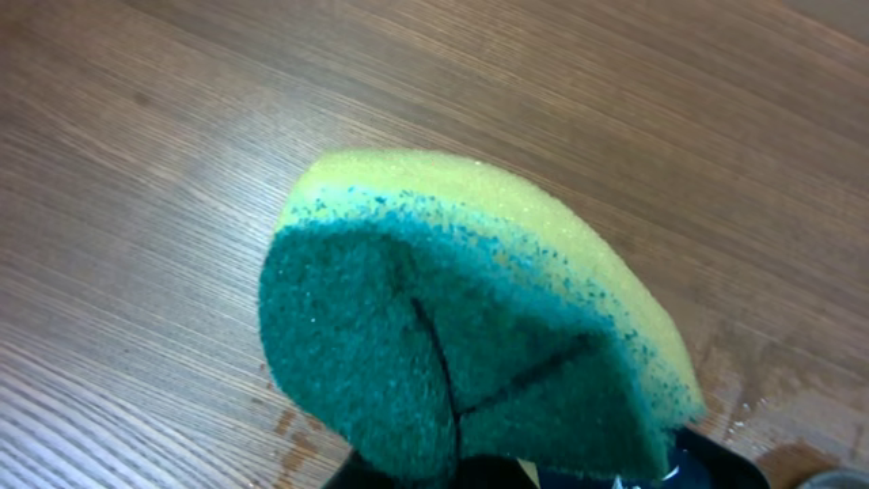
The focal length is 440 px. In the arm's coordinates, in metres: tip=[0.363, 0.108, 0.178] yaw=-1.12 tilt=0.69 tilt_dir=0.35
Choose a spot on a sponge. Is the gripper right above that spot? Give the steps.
Sponge: pixel (471, 338)
Where the gripper would land: (430, 401)
Offset right in the picture: about 0.003 m
Offset up in the picture: about 0.012 m
Picture right, in the arm's axes = (cos(yaw), sin(yaw)) = (cos(-1.12), sin(-1.12)) = (0.436, -0.900)
Picture up, in the arm's axes = (-sin(yaw), cos(yaw)) = (0.900, 0.436)
Move = offset right * picture right + offset up * picture up = 0.003 * (0.436, -0.900) + 0.012 * (0.900, 0.436) = (0.012, 0.003) m
New position = tip + move = (0.363, 0.108) + (0.012, 0.003) = (0.375, 0.111) m
Length of the move = sqrt(0.012^2 + 0.003^2) = 0.012 m
Lined up (within 0.02 m)? 0.012 < 0.02, so yes
